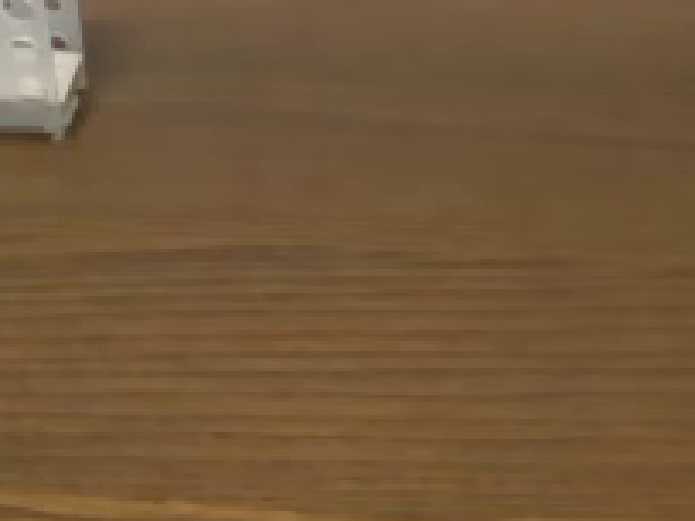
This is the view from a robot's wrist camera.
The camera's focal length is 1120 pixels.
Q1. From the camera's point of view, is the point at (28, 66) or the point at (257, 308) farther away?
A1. Probably the point at (28, 66).

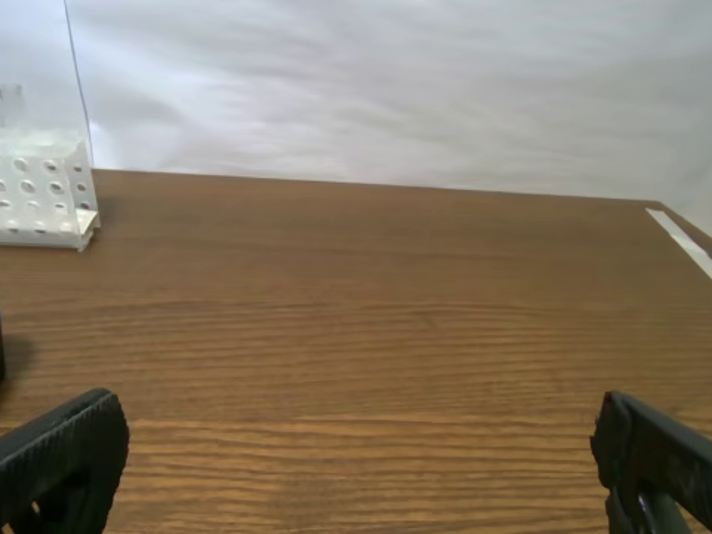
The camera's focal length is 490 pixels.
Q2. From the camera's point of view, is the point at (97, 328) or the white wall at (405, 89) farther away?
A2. Probably the white wall at (405, 89).

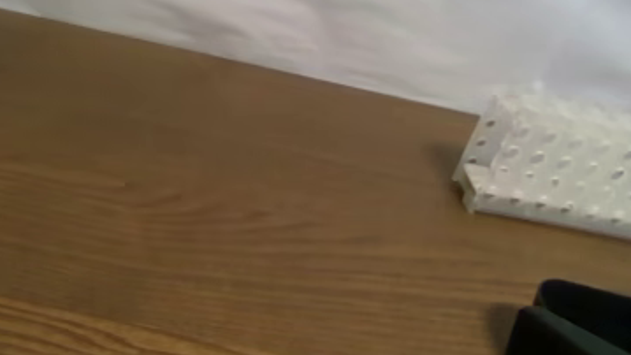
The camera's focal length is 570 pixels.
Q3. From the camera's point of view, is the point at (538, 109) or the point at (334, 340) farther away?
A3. Probably the point at (538, 109).

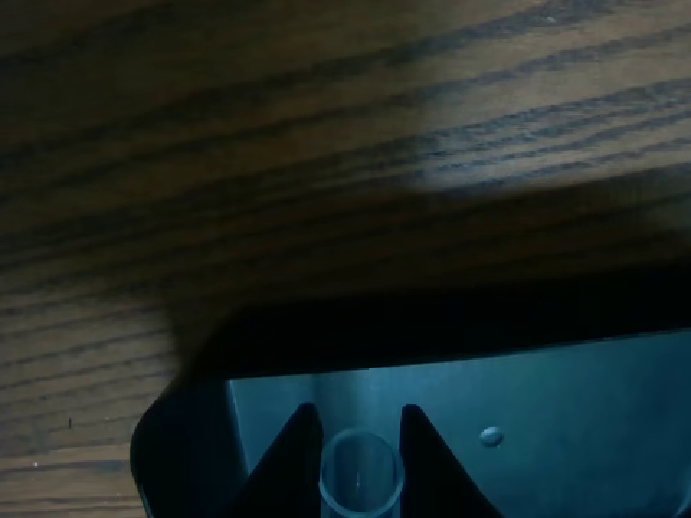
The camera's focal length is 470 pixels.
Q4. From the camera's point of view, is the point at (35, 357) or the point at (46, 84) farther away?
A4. Probably the point at (35, 357).

